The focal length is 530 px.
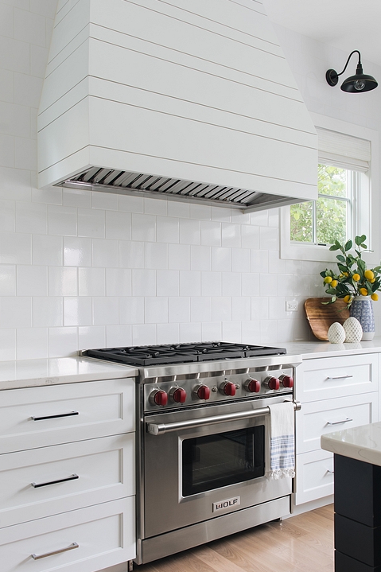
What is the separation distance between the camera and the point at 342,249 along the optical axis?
11.7 feet

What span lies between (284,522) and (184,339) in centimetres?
110

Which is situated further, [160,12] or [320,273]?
[320,273]

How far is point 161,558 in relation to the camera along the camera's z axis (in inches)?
88.2

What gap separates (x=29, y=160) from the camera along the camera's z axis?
2.52 metres

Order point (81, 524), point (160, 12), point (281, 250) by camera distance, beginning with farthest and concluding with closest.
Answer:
point (281, 250) → point (160, 12) → point (81, 524)

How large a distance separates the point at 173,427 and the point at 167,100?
140 centimetres

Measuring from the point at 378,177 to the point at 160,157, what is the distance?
237 centimetres

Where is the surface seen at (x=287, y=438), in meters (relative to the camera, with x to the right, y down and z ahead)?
(0.47, 0.75, 2.51)

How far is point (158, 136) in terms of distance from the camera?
229cm

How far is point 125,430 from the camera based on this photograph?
2108 millimetres

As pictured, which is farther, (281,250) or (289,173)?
(281,250)

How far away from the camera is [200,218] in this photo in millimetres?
3058

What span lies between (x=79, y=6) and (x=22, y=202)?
0.87m

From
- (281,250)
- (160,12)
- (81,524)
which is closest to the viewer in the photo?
(81,524)

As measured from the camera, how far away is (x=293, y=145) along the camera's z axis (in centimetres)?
277

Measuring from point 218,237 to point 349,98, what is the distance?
5.41ft

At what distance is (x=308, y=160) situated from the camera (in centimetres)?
284

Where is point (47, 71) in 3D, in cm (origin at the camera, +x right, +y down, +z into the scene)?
(-67, -101, 256)

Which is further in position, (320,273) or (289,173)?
(320,273)

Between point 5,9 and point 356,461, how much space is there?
2494 millimetres

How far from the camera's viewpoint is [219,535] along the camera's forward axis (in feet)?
7.74

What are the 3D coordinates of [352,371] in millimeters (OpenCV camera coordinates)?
(915, 480, 2899)
